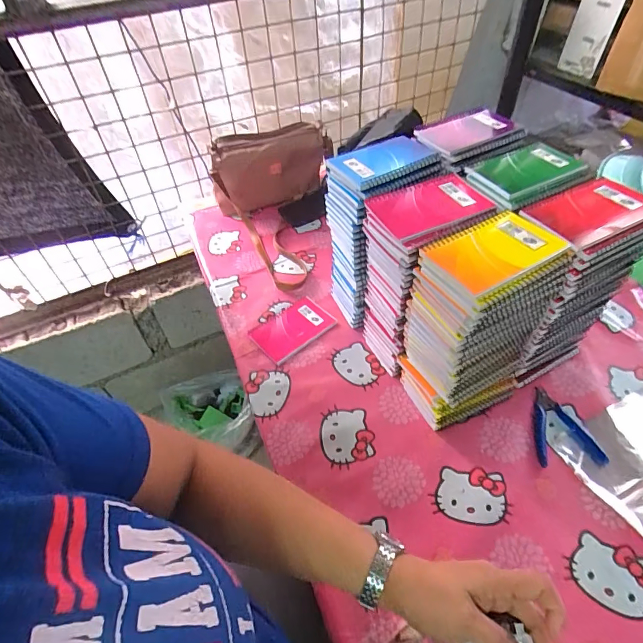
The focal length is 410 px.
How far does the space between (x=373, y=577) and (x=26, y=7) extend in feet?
2.88

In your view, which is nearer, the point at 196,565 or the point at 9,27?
the point at 196,565

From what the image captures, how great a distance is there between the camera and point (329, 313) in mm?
722

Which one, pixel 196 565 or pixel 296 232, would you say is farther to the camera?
pixel 296 232

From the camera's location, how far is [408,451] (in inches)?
21.60

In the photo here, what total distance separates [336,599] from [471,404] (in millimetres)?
291

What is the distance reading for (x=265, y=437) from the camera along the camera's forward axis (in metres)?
0.58

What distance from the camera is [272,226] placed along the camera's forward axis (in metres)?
0.90

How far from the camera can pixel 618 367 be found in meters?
0.61

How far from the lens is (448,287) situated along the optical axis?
0.40m

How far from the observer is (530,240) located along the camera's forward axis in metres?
0.43

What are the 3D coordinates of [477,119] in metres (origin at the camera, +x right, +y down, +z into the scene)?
(0.232, -0.301, 0.608)

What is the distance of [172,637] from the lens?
0.20 metres

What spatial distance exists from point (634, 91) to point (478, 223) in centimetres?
70.0

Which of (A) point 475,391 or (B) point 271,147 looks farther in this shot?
(B) point 271,147

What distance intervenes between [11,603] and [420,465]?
0.46 m

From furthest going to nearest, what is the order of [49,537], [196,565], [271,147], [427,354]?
[271,147] → [427,354] → [196,565] → [49,537]

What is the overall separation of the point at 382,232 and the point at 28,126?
30.44 inches

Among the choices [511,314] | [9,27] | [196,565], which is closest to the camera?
[196,565]

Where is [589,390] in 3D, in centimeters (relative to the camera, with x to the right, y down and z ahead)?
(38.8, 10.0, 59.3)

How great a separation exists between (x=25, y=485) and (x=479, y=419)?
1.743 ft

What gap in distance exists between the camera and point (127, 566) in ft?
0.70

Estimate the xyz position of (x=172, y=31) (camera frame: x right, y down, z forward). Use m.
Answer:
(-0.387, -0.753, 1.060)
